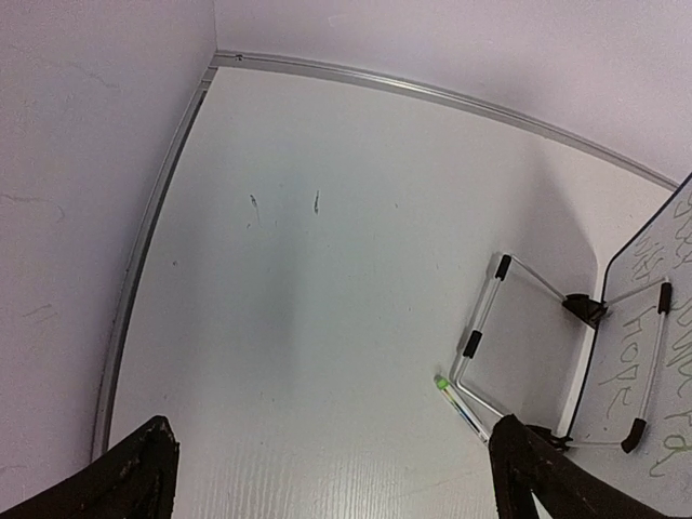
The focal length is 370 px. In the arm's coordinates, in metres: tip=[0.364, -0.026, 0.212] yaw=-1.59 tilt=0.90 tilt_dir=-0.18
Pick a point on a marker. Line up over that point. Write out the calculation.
Marker: pixel (443, 384)
Where the gripper would land: (291, 421)
Gap right in the image ~ 0.136 m
Gap up in the image ~ 0.030 m
Image right, in the arm's axes = (cos(yaw), sin(yaw)) = (cos(-1.59), sin(-1.59)) = (-0.019, -1.000)
Image up, in the arm's axes = (-sin(yaw), cos(yaw)) = (1.000, -0.019)
Move = gap right * image right + gap up * image up = 0.136 * (-0.019, -1.000) + 0.030 * (1.000, -0.019) = (0.027, -0.137) m
Goal = tip + move = (0.364, -0.026) + (0.027, -0.137) = (0.391, -0.163) m
Distance to move = sqrt(0.027**2 + (-0.137)**2) = 0.140 m
Lined up to begin with (within 0.02 m)? 0.140 >= 0.02, so no
